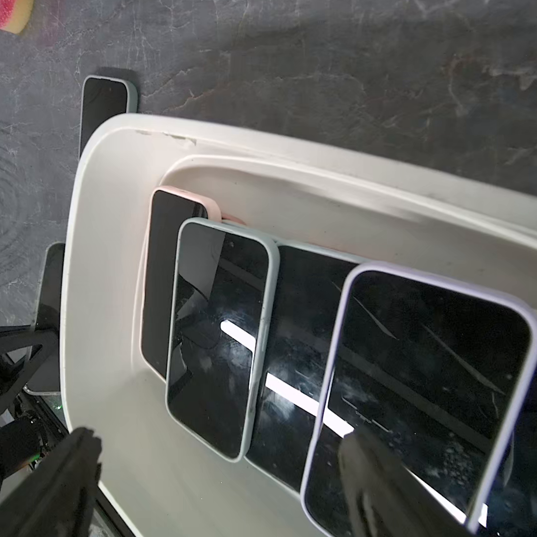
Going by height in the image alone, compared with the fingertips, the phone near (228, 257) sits higher.
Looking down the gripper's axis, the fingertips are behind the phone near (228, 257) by 5 inches.
